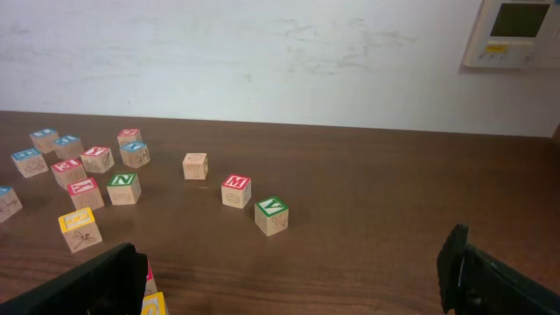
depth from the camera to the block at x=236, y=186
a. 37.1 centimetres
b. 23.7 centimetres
a
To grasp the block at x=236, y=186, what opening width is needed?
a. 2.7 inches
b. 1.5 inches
b
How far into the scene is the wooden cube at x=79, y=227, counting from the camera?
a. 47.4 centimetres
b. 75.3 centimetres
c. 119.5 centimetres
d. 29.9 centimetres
d
